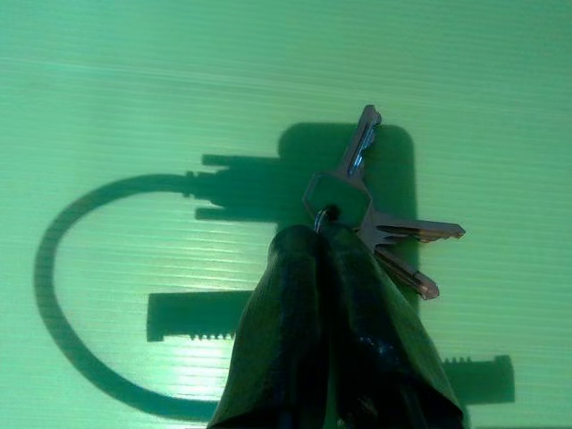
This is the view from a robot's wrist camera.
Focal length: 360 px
Pixel (36, 241) lies at roughly 0.11 metres from the camera.
Pixel (48, 173) lies at roughly 0.11 metres from the camera.
Pixel (289, 287) lies at roughly 0.07 metres from the camera.
Pixel (208, 207) lies at roughly 0.11 metres from the camera.
Pixel (273, 68) lies at roughly 0.12 metres from the camera.
